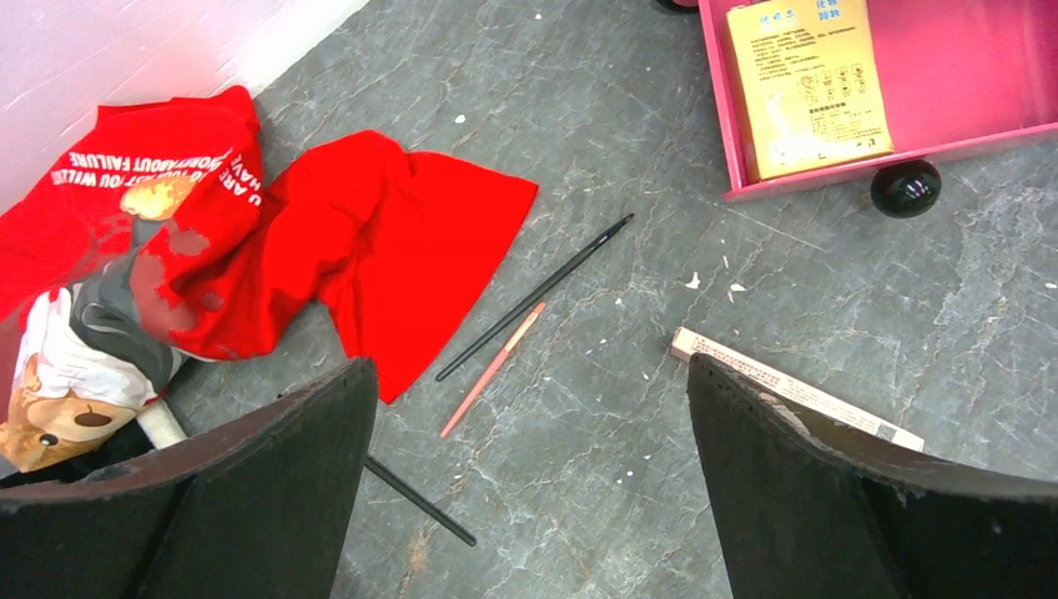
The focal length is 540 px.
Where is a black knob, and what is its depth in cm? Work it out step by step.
Location: (905, 186)
Endpoints: (900, 163), (912, 216)
Apparent span = sqrt((912 - 900)**2 + (216 - 163)**2) = 54 px
True span ~ 2.7 cm
Distance from the camera = focal length * true span / apparent span = 540 * 2.7 / 54 = 27.0 cm
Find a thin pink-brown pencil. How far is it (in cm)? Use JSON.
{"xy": [530, 318], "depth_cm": 33.7}
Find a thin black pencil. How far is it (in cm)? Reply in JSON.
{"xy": [379, 471], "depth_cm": 33.2}
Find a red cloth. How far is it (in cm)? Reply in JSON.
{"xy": [379, 227], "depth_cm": 37.5}
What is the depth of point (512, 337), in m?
0.337
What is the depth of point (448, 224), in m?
0.362
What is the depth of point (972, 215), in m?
0.301
